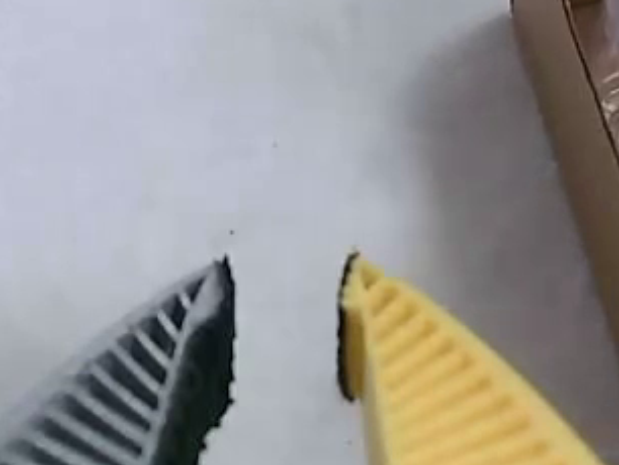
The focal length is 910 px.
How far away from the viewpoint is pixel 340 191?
0.229 meters

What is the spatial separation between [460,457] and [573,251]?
127 millimetres

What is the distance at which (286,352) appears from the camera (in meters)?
0.211

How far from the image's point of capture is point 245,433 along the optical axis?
0.204 m

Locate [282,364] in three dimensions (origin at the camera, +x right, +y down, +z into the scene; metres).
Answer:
(-0.006, 0.030, 0.210)

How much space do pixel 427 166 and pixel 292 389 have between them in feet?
0.214

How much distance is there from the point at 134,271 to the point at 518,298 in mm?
92

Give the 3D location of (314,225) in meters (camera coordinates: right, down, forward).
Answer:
(0.001, -0.002, 0.225)

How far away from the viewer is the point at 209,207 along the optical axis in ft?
0.757

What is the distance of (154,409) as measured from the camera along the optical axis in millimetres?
105

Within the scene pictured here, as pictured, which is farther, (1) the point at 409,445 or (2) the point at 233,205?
(2) the point at 233,205

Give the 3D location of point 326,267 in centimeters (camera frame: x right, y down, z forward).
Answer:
(0.4, 0.8, 22.0)

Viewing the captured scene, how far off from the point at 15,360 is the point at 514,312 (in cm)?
11.7

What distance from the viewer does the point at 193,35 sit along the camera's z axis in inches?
10.10

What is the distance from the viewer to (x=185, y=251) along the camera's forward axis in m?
0.226

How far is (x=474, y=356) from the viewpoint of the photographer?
0.373ft

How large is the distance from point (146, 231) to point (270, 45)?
64 millimetres

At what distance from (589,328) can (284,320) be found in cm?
6.9

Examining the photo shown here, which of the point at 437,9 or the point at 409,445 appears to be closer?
the point at 409,445

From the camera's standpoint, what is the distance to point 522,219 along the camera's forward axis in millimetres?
220
